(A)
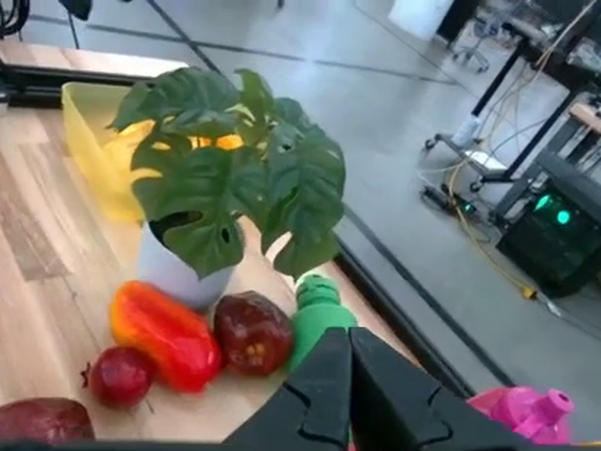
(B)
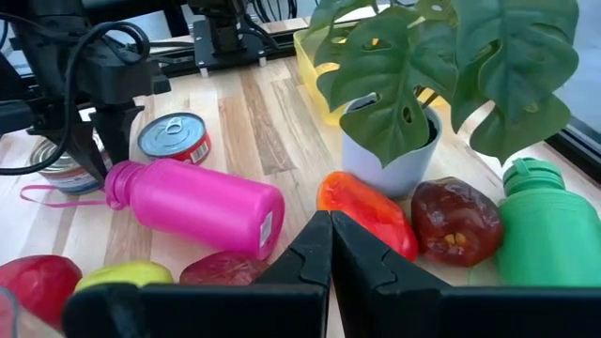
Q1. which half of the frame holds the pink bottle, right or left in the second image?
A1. Left.

